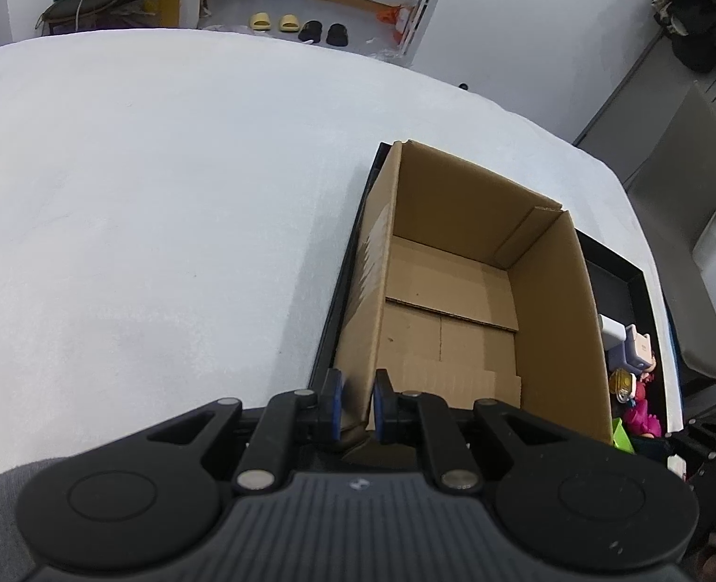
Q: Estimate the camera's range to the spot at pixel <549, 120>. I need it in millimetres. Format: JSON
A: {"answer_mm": 1373}
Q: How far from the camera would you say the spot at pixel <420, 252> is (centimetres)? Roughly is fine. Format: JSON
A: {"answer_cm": 29}
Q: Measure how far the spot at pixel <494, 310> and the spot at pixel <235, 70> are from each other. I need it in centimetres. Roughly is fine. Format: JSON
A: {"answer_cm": 46}
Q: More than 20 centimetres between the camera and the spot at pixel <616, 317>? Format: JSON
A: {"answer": true}
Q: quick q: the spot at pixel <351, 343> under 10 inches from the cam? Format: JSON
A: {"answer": true}
